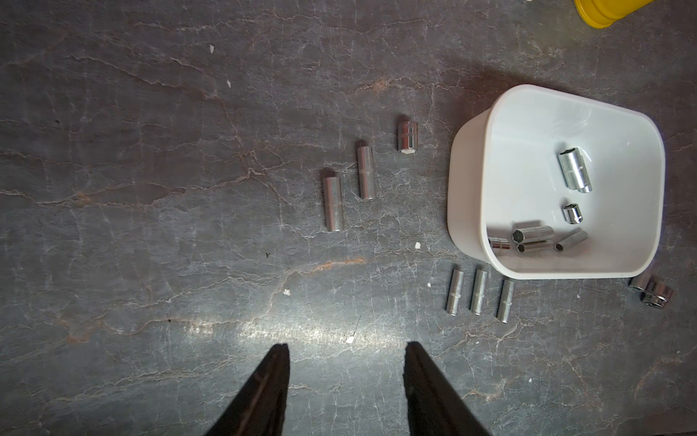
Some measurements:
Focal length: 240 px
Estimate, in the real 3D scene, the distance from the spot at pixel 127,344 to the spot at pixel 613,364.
59.8 centimetres
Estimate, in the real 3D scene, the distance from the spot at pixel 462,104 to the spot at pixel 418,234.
14.7 centimetres
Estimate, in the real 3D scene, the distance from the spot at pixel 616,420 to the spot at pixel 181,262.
61.0 centimetres
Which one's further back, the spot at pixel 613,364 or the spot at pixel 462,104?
the spot at pixel 613,364
